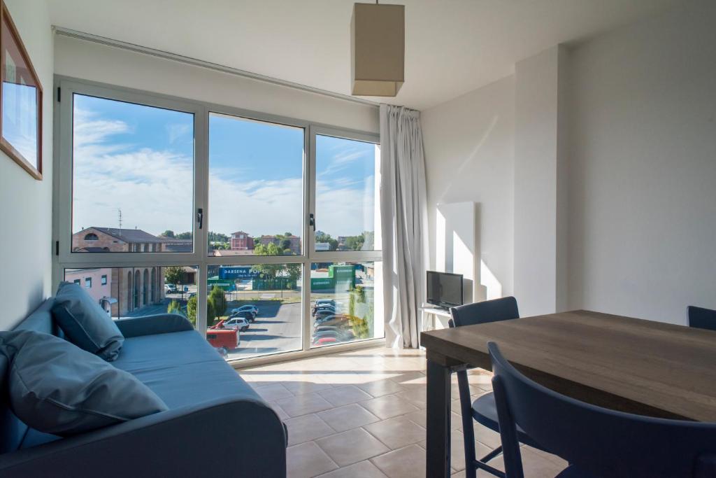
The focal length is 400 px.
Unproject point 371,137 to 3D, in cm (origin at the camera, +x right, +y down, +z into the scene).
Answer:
(15, -115, 457)

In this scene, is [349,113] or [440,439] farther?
[349,113]

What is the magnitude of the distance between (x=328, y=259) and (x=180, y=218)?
1494 mm

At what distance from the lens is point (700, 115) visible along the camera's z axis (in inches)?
99.2

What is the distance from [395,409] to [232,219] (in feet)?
7.17

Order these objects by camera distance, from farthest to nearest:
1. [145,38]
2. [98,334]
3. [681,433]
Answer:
1. [145,38]
2. [98,334]
3. [681,433]

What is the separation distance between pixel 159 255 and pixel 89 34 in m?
1.73

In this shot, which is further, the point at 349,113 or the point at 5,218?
the point at 349,113

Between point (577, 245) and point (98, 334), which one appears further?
point (577, 245)

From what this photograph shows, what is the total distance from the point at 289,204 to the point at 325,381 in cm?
173

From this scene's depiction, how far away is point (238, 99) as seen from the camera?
3744 mm

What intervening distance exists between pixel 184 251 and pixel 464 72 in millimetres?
2941

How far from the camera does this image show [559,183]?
10.3ft

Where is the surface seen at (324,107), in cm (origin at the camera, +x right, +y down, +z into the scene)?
(-36, -138, 423)

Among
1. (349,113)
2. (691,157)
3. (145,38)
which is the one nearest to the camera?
(691,157)

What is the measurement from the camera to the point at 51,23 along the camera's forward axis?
9.23 feet

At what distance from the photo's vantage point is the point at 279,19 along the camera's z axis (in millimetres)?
2779

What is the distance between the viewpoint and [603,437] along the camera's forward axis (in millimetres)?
658

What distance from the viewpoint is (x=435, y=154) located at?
4.54 m

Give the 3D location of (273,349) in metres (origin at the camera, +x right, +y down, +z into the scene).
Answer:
(-0.83, 1.09, 3.96)

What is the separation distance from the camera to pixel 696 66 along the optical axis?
253 cm

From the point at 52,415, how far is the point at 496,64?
3.68 m

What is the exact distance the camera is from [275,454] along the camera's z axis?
53.5 inches
